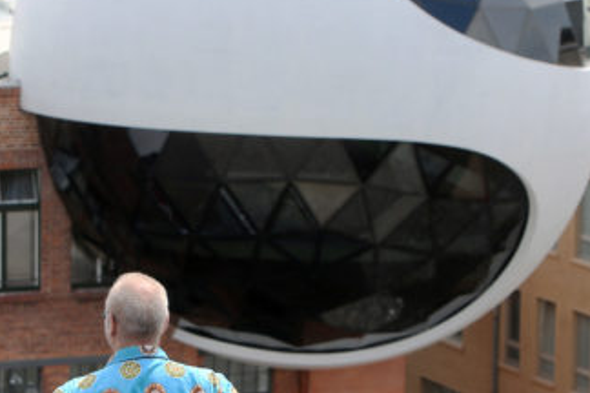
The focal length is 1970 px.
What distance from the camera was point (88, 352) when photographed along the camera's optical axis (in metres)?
27.7

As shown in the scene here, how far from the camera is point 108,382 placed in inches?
231

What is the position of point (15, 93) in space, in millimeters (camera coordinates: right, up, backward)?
(-3744, 1379, -26216)

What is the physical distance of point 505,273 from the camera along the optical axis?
2546 cm

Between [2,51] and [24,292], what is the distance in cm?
344

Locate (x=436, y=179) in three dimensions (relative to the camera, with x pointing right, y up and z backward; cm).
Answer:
(167, 21, -2348)

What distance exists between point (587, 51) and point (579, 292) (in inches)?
381

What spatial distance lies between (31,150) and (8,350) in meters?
2.87

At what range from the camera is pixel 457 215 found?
24.0 metres

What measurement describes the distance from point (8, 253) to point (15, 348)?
133 cm

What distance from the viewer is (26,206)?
2715 centimetres

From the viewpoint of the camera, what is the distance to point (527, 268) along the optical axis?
25.8m

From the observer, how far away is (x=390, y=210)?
2353 centimetres

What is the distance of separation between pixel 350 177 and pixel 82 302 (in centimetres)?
604

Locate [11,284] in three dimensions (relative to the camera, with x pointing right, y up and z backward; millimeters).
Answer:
(-3942, -1233, -27278)

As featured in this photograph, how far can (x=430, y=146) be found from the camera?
75.9 feet

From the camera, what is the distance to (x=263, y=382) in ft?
94.3

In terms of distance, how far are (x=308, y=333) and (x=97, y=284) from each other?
3771mm
